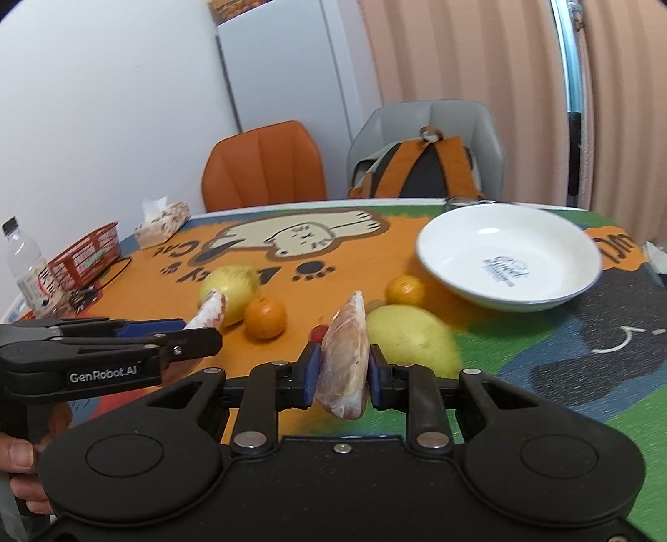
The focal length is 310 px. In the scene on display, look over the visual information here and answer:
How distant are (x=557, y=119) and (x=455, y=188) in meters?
1.027

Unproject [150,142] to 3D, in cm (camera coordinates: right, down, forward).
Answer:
(-65.6, -45.4, 84.4)

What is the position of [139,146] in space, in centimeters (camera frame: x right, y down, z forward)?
(-67.5, -42.5, 80.4)

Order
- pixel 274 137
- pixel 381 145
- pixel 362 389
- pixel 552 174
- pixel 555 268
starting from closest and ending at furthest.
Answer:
pixel 362 389 < pixel 555 268 < pixel 381 145 < pixel 274 137 < pixel 552 174

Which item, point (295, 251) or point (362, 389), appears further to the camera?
point (295, 251)

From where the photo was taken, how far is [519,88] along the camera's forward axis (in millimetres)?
1090

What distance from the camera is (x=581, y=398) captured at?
0.548 feet

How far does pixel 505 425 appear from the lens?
5.7 centimetres

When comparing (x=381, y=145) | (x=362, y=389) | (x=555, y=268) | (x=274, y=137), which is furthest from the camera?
(x=274, y=137)

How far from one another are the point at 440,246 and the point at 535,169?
1362 millimetres

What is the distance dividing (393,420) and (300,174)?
40.65 inches

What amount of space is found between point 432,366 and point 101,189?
3.260 feet

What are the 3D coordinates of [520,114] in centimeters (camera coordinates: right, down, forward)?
(84.8, -76.7, 116.4)

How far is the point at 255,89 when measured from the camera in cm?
107.7

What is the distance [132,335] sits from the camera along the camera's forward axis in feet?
0.589

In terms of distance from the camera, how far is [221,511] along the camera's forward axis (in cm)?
3.7

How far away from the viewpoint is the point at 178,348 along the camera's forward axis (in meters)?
0.156

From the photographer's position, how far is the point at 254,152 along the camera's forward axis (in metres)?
1.119

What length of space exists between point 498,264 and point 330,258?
0.698 ft

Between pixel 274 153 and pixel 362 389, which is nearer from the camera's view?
pixel 362 389

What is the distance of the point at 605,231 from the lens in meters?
0.335

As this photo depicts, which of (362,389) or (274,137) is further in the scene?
(274,137)

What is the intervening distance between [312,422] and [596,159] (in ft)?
5.543
